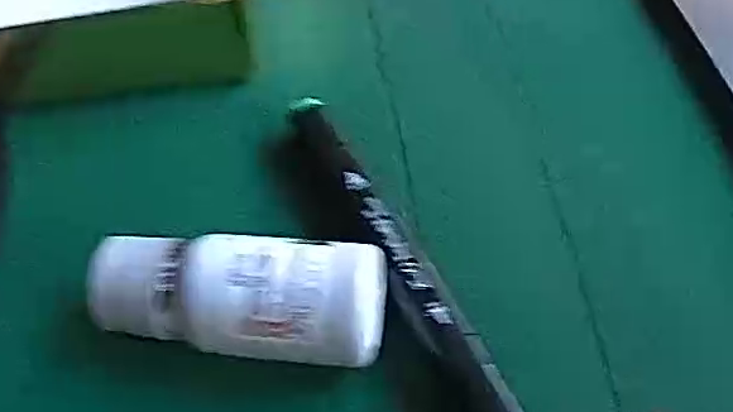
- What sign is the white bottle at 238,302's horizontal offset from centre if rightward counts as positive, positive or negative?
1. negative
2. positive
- 1.
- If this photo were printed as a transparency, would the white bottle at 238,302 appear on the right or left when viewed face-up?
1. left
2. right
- 1.
